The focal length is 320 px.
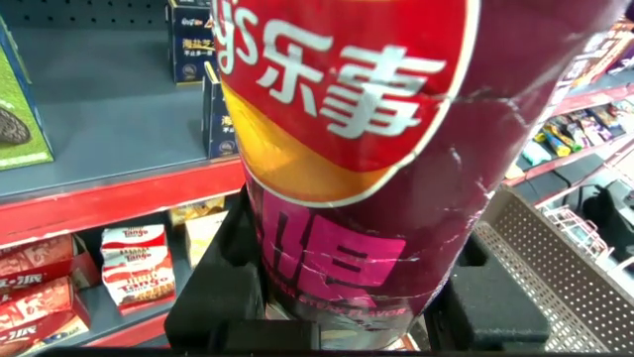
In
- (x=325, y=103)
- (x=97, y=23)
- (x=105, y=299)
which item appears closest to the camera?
(x=325, y=103)

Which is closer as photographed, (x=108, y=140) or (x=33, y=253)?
(x=108, y=140)

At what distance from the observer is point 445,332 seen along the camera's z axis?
0.08 m

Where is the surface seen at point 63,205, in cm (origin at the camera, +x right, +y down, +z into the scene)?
(-22.8, 2.9, 29.8)

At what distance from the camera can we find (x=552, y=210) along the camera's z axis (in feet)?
4.76

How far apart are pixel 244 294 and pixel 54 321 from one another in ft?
1.99

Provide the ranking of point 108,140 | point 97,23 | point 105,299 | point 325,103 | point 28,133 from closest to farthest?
1. point 325,103
2. point 28,133
3. point 108,140
4. point 97,23
5. point 105,299

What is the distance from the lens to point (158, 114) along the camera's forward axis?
15.37 inches

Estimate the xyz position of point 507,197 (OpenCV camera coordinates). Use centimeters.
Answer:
(34.8, 4.2, 58.4)

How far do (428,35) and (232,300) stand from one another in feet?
0.22

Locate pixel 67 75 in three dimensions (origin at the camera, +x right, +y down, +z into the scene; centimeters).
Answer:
(-29.6, -11.9, 39.4)

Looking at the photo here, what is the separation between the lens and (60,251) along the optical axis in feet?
1.75

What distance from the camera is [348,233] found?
62 mm

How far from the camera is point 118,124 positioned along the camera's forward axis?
1.196 feet

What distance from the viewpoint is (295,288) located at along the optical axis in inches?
3.09

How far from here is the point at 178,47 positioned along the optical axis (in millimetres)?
398

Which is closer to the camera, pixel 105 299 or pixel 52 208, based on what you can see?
pixel 52 208

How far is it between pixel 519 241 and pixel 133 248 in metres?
0.67

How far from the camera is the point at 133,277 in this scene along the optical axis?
52.3cm

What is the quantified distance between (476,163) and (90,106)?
430 millimetres

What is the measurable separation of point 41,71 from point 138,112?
126mm

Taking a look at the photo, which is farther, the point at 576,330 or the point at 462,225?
the point at 576,330
